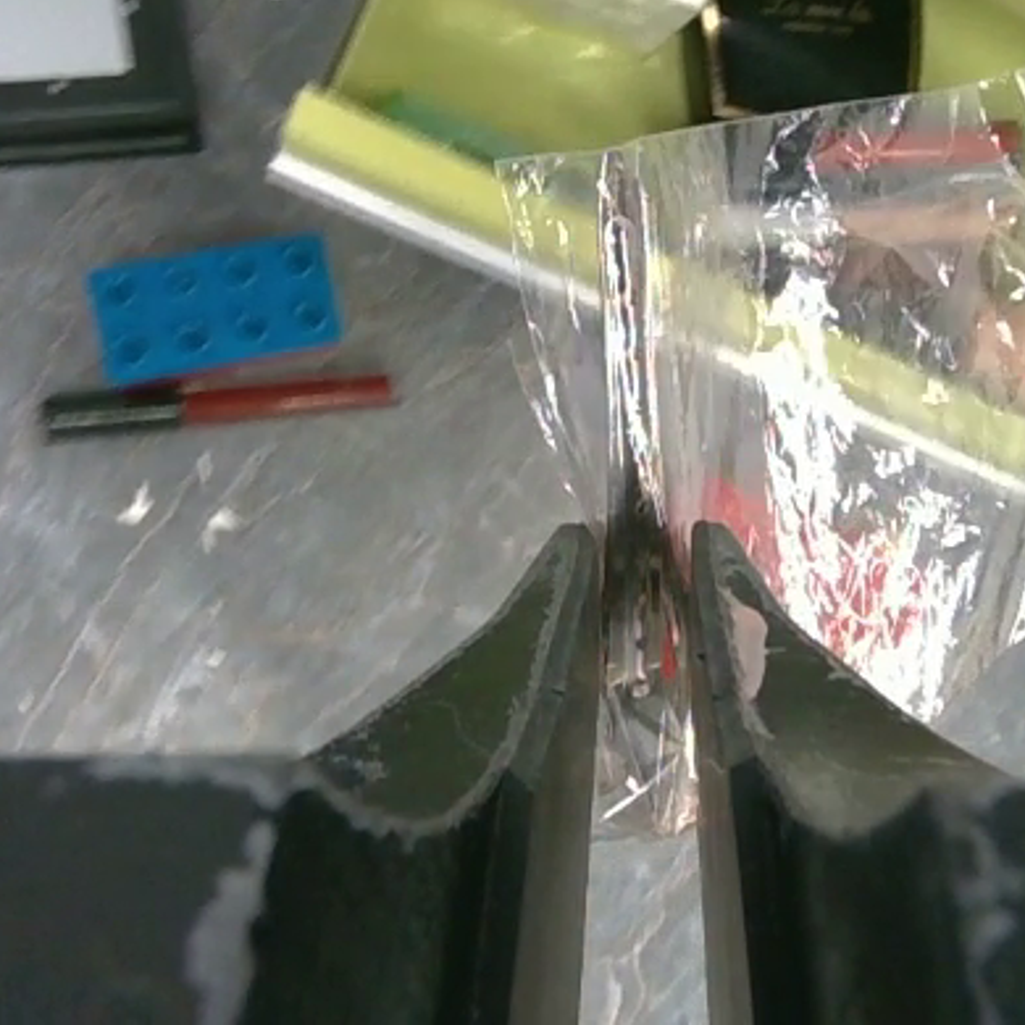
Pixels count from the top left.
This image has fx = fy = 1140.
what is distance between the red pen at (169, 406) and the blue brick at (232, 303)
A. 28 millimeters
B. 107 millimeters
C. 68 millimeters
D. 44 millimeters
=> D.
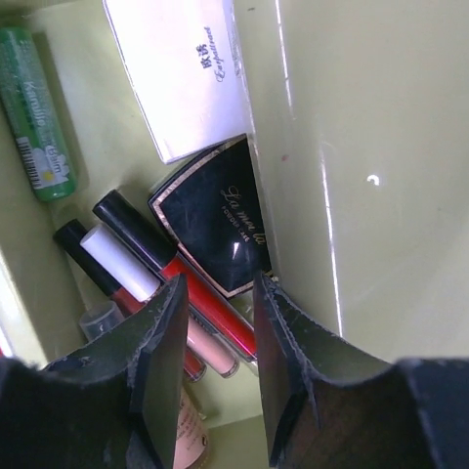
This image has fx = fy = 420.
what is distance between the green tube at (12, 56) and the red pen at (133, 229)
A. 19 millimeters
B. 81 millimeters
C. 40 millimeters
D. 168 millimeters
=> B.
